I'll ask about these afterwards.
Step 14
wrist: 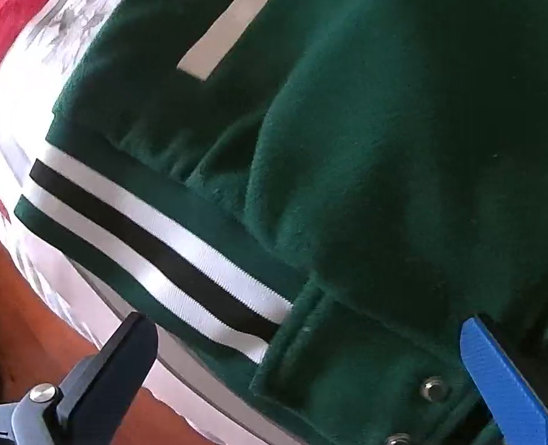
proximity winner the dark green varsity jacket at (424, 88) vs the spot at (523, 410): The spot at (523, 410)
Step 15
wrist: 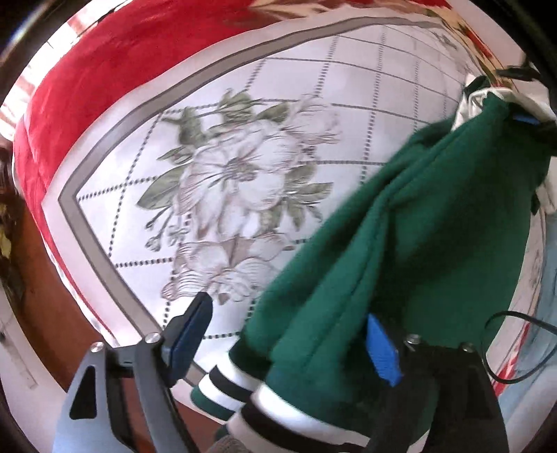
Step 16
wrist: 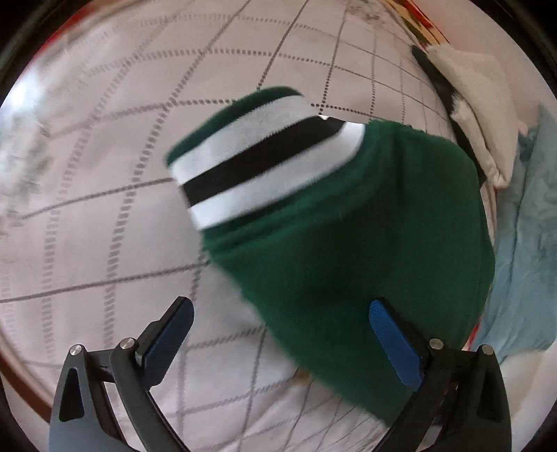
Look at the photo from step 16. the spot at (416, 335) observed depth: 7.1 centimeters
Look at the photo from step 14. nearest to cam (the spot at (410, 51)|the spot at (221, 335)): The spot at (410, 51)
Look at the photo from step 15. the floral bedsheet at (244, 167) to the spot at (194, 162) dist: 3.7 centimeters
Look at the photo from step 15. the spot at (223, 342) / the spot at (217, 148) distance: 14.0 centimeters
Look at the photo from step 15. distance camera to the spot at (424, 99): 18.3 centimeters
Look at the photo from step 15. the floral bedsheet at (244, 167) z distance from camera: 14.6 centimeters
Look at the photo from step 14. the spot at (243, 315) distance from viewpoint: 13.8 centimeters
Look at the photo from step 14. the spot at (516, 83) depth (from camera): 11.4 centimeters
